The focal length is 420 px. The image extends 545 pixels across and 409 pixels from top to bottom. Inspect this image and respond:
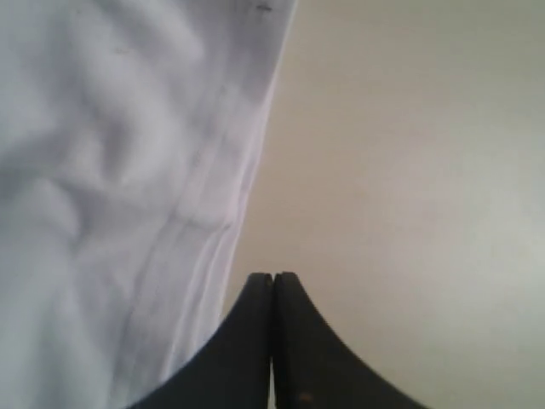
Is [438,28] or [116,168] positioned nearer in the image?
[116,168]

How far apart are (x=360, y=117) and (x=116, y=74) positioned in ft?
0.363

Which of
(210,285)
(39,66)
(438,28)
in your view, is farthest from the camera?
(438,28)

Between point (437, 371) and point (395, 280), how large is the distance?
5.9 centimetres

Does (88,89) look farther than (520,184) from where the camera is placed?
No

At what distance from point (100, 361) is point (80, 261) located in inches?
1.69

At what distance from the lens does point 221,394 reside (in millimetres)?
63

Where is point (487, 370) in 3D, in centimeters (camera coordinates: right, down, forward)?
(12.3, 10.3, 24.1)

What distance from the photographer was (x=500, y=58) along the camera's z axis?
0.740ft

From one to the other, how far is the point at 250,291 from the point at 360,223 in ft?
0.381

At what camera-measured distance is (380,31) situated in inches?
7.95

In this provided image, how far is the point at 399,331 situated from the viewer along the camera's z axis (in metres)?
0.220

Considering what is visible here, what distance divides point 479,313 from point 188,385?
0.713 ft

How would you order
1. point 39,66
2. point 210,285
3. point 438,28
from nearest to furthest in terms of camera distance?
point 39,66 → point 210,285 → point 438,28

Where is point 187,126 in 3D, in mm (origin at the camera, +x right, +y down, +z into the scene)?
(-35, -26, 178)

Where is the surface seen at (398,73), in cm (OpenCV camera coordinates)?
(6.2, -5.6, 20.7)

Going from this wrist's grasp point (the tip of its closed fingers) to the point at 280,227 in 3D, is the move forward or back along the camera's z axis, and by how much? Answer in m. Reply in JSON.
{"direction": "forward", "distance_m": 0.074}

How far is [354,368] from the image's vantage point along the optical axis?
7.3 cm

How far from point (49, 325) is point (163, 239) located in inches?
2.12

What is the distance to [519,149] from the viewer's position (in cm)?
23.5

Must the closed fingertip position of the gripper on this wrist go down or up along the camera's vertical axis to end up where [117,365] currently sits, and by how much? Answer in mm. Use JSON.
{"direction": "down", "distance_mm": 42}

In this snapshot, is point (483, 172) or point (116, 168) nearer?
point (116, 168)

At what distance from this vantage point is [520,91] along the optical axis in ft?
0.761

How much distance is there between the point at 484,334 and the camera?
0.238 meters

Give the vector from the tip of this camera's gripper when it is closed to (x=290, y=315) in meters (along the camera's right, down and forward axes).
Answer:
(0.005, -0.004, -0.029)

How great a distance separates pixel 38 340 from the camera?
16.7cm

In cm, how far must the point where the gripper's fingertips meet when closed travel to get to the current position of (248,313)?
2.9
